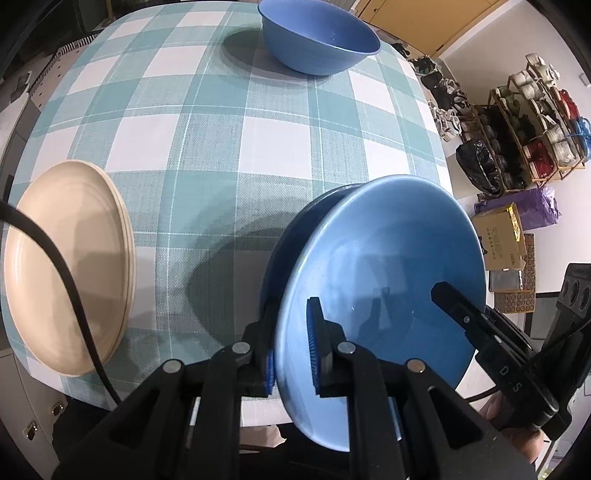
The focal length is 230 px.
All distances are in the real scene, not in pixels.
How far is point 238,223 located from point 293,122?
13.5cm

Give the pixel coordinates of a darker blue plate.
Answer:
(284, 251)

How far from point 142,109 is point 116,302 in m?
0.211

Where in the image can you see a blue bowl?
[321, 37]

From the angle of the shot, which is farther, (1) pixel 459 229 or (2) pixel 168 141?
(2) pixel 168 141

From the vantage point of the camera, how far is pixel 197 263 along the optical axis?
188mm

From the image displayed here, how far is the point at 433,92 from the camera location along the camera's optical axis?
1107 mm

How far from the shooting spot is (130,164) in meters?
0.175

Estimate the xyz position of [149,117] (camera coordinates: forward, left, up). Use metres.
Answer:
(0.185, 0.161, 0.142)

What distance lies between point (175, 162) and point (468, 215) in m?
1.377

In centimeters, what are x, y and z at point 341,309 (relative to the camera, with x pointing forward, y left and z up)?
(17.2, -3.7, -5.1)

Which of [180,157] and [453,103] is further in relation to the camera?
[453,103]

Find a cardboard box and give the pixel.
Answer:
(499, 233)

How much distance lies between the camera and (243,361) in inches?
2.79

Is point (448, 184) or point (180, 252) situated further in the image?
point (448, 184)

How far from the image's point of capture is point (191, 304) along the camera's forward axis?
0.595 feet

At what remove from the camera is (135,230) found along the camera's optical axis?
0.173 m

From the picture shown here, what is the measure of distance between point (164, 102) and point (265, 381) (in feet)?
0.924

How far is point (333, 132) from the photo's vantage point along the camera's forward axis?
24.8 centimetres

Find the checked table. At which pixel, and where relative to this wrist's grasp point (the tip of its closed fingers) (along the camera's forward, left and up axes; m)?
[222, 140], offset (0.077, 0.074, 0.142)

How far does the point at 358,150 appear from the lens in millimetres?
255

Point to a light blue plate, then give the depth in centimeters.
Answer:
[388, 251], 17.2 centimeters
